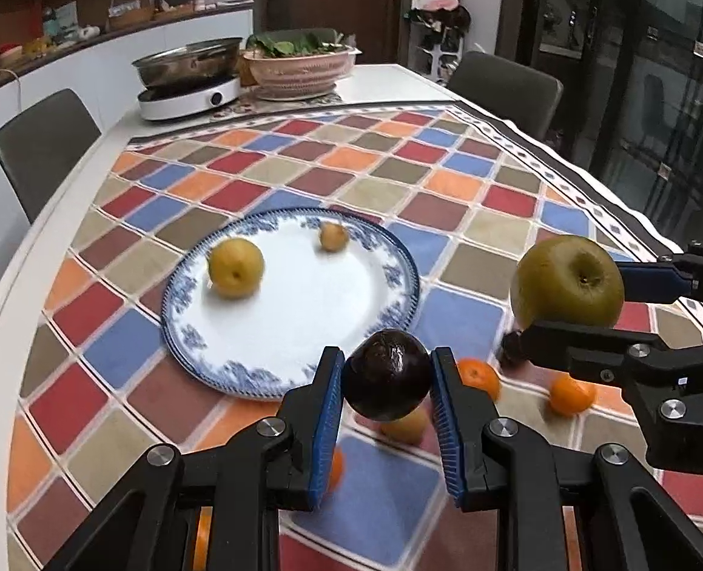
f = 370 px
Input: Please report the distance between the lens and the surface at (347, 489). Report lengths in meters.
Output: 0.196 m
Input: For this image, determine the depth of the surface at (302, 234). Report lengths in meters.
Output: 0.364 m
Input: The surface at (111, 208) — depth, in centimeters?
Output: 43.0 cm
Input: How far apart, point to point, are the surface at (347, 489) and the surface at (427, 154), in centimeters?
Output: 46.4 cm
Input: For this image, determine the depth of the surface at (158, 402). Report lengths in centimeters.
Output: 23.5 cm
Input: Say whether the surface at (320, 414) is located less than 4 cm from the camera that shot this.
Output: no
